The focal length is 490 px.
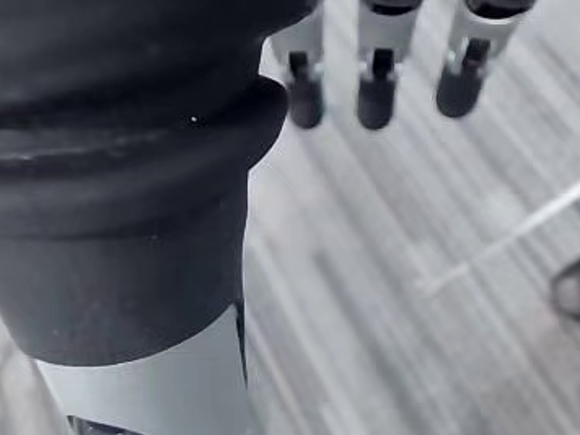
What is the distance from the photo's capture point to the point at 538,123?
54.4cm

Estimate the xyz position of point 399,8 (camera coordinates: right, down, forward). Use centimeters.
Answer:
(2.4, -4.6, 10.3)

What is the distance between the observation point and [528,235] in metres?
0.54

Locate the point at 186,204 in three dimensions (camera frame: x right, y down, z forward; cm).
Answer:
(-1.3, -0.2, 6.4)

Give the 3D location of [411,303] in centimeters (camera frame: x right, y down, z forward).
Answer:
(15.1, 10.7, 60.8)

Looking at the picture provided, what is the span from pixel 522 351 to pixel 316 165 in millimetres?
355

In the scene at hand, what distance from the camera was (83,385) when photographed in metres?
0.08

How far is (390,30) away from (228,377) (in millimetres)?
88

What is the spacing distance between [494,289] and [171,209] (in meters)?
0.56

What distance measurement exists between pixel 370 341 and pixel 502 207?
0.24 meters

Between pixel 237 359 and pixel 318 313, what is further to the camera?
pixel 318 313

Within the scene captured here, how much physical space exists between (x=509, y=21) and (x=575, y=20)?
543mm

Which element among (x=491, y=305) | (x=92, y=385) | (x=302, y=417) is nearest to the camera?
(x=92, y=385)

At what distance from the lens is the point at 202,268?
2.93 inches

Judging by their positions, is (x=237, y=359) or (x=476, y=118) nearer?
(x=237, y=359)

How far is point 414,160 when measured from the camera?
24.42 inches

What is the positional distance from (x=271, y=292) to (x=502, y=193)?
346mm

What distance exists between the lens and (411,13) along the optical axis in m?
0.11

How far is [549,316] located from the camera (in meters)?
0.52

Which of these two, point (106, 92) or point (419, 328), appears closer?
point (106, 92)

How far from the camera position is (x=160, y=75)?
0.05 m

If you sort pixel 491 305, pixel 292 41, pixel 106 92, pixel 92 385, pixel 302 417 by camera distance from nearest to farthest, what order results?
pixel 106 92, pixel 92 385, pixel 292 41, pixel 491 305, pixel 302 417

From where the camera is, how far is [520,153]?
0.55 meters
